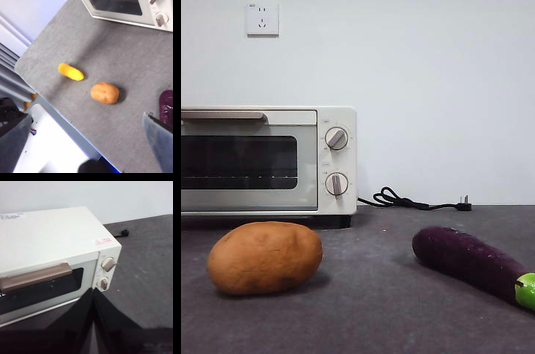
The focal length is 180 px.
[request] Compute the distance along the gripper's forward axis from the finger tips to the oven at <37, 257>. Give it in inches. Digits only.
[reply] 9.7
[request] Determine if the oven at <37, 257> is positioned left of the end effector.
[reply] Yes
